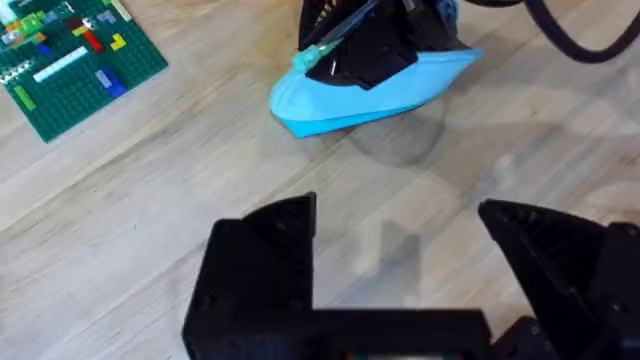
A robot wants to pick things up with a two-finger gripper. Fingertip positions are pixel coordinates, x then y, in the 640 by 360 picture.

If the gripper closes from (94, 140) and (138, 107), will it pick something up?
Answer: No

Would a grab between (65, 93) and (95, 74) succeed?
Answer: No

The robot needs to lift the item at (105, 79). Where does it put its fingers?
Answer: [[95, 93], [126, 73]]

